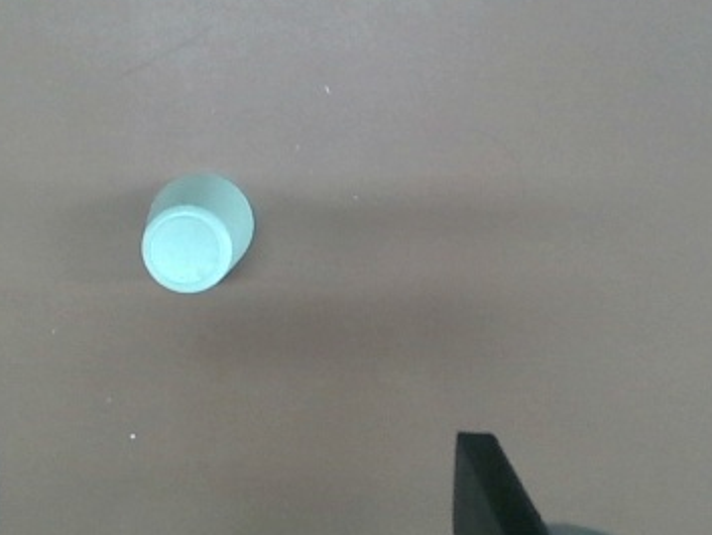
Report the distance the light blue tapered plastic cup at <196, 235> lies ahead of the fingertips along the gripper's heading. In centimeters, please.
Close to 31.6 centimeters.

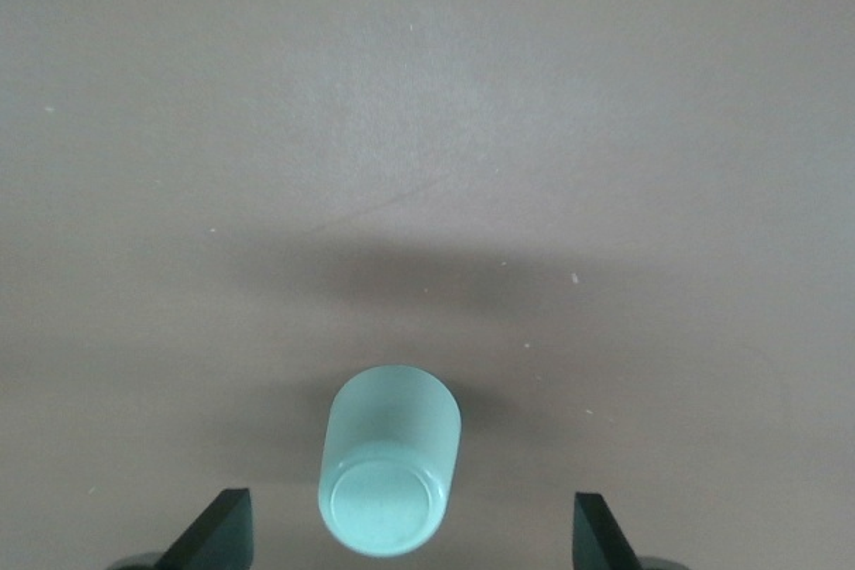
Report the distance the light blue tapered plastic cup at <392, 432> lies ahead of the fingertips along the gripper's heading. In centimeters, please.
Close to 8.2 centimeters.

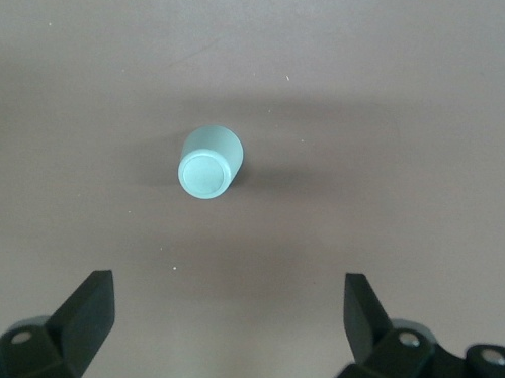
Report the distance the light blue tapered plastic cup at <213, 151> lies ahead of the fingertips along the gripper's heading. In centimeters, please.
Close to 25.3 centimeters.

